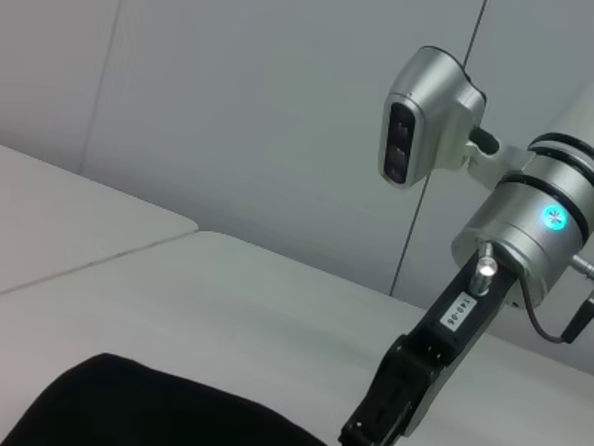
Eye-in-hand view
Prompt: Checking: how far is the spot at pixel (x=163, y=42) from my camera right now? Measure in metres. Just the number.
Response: 0.927

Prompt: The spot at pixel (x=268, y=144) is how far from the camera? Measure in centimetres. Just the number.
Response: 91.3

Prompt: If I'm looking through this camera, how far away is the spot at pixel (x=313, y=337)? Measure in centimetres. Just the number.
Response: 71.4

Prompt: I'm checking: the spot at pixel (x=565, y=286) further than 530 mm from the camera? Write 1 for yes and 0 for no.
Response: 1

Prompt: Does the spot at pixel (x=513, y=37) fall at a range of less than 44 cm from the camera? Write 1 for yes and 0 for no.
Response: 0

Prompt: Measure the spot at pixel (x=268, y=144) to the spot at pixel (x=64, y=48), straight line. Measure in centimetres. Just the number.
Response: 24.6

